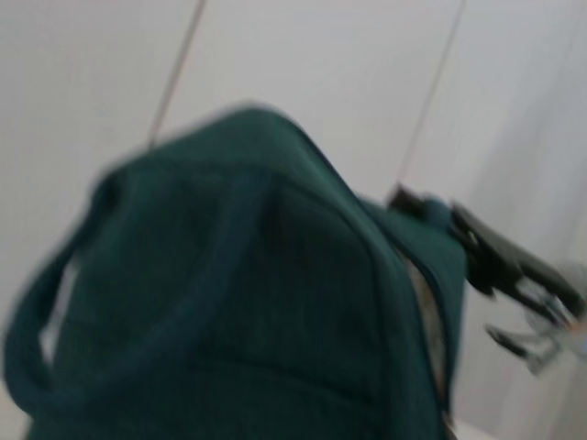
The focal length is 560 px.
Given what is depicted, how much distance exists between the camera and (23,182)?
16.40 inches

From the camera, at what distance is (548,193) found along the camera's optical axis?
1092 millimetres

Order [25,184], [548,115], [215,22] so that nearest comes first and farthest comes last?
[25,184]
[215,22]
[548,115]

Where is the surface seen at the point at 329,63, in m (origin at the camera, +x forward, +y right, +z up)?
(0.605, 0.046, 0.172)

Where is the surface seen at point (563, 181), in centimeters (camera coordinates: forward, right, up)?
(113.0, 55.3, 8.3)

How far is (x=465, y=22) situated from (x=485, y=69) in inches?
3.61

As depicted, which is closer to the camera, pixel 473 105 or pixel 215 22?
pixel 215 22

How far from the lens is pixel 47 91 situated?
0.414 m

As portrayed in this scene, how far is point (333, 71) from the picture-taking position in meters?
0.612

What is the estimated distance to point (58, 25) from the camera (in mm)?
410

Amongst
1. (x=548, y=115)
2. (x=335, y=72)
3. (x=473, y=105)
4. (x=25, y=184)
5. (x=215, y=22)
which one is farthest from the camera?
(x=548, y=115)

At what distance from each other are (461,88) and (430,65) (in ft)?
0.288

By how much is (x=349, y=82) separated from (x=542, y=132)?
53.7cm

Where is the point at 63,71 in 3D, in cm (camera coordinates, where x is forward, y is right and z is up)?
(41.9, -16.6, 11.2)

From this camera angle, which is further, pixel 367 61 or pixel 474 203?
pixel 474 203

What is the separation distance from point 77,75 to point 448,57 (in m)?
0.510

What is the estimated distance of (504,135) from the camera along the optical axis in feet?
2.995

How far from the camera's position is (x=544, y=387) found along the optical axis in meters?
1.348

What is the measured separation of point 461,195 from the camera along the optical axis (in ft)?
2.838

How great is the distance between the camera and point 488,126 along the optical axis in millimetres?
871

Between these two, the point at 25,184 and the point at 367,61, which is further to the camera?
the point at 367,61

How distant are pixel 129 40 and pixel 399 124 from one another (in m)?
0.378
